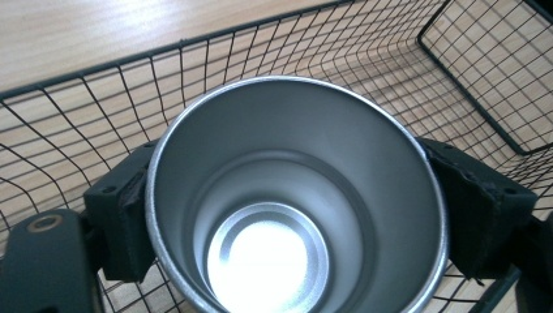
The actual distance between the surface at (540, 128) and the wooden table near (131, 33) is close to 367 millimetres.
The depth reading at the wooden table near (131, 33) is 214 millimetres.
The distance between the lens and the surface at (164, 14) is 229 millimetres.
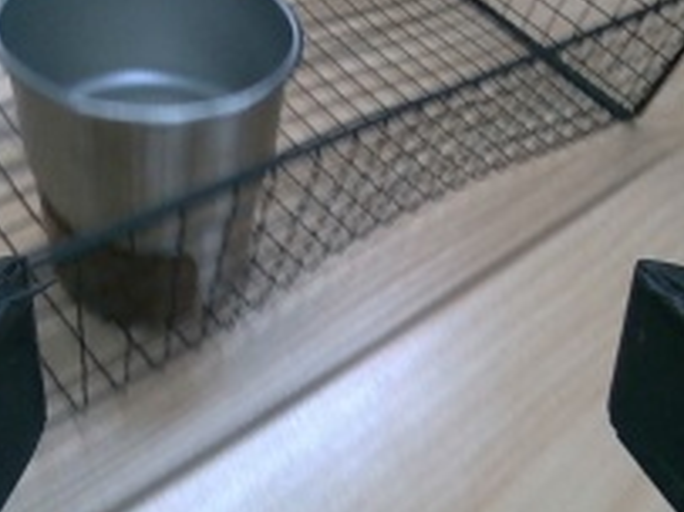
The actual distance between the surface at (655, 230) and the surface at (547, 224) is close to 49 millimetres.
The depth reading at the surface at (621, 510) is 226 millimetres.
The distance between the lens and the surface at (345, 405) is 227 millimetres.
